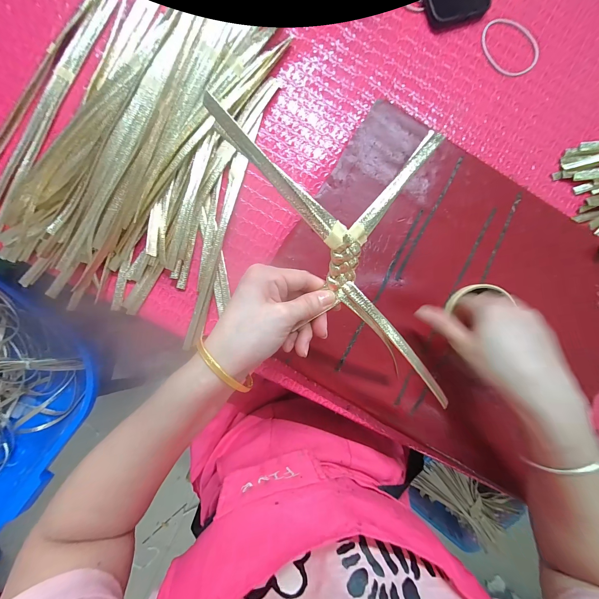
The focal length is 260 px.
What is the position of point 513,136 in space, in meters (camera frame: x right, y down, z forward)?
(0.260, -0.198, 0.321)

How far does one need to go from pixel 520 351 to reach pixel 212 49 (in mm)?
393

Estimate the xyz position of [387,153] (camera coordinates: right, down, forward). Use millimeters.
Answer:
(97, -161, 291)

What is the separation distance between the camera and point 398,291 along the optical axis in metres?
0.291

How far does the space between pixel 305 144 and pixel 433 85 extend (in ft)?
0.559

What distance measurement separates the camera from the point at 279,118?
0.305 meters

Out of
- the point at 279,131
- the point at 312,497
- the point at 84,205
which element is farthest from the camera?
the point at 279,131

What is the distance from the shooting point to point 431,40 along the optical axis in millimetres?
314

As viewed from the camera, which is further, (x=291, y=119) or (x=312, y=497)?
(x=291, y=119)

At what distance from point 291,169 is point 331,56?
0.141m

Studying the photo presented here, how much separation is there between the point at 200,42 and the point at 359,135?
0.598 ft

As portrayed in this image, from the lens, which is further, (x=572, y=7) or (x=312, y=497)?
(x=572, y=7)

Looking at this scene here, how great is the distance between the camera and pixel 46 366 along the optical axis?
0.547 m

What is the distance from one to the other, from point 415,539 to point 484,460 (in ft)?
0.563

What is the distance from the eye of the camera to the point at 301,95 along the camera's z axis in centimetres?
30.7

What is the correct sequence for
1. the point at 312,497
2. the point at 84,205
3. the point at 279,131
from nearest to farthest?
1. the point at 312,497
2. the point at 84,205
3. the point at 279,131

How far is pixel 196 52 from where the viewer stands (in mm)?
260

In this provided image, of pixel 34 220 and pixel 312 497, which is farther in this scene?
pixel 34 220

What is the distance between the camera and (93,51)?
0.286 m

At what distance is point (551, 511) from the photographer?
0.229 metres

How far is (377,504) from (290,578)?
0.085 m

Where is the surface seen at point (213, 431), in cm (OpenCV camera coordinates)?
(-12.9, 19.9, 39.9)

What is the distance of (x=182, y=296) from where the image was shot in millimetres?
300
